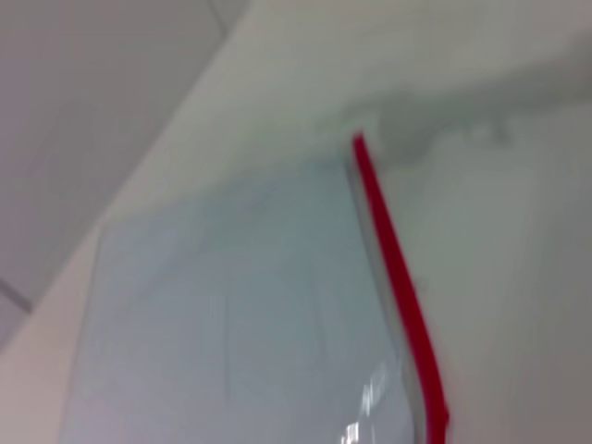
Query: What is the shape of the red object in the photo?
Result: It is a long, narrow strip.
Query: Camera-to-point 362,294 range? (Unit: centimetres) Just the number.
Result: 35.1
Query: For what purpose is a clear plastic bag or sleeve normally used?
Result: It is normally used to hold and protect items placed inside it.
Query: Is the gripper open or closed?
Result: It cannot be determined.
